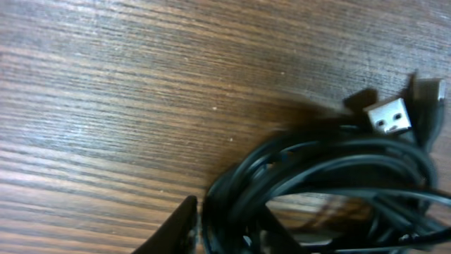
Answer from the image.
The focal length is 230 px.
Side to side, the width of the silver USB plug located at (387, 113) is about 1.4 cm.
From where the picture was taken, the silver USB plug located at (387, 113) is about 8.7 cm away.
